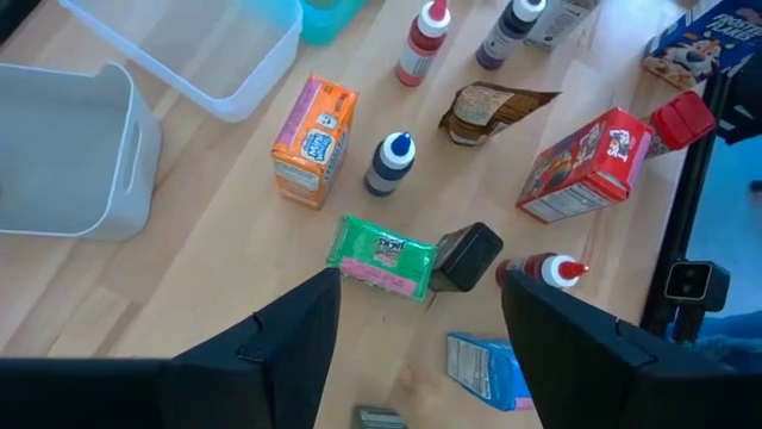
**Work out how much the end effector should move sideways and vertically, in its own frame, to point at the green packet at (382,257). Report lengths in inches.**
The gripper should go 0.5 inches left and 2.4 inches down.

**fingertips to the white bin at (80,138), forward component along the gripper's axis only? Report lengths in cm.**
The white bin at (80,138) is 26.3 centimetres ahead.

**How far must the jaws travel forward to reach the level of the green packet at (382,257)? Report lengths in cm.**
Roughly 14.2 centimetres ahead of the tips.

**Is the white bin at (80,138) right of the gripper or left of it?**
I'd say left.

